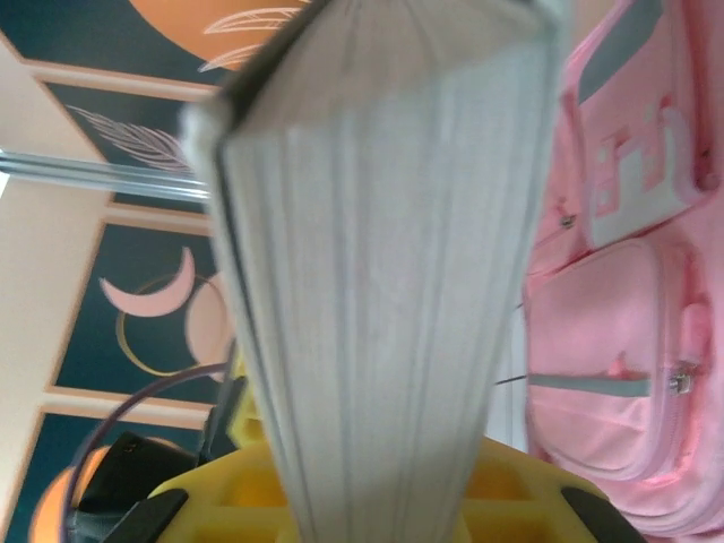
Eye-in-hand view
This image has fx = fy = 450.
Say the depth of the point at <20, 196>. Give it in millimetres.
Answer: 843 mm.
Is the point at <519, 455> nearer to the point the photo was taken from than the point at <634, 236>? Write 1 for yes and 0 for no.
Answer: 1
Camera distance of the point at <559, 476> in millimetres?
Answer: 66 mm.
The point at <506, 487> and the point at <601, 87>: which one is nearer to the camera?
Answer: The point at <506, 487>.
